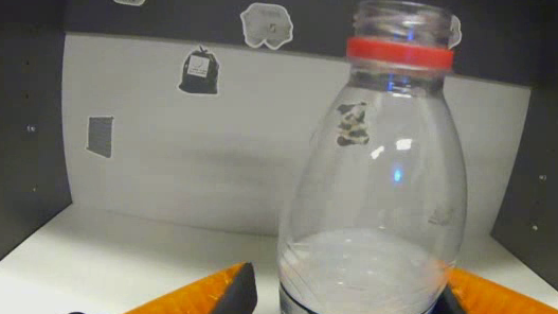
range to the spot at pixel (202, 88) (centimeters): 30
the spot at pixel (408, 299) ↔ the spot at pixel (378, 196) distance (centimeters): 4
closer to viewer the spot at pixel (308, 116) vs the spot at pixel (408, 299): spot at pixel (408, 299)
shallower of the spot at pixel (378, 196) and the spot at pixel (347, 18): spot at pixel (378, 196)
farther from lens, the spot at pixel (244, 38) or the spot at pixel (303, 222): spot at pixel (244, 38)
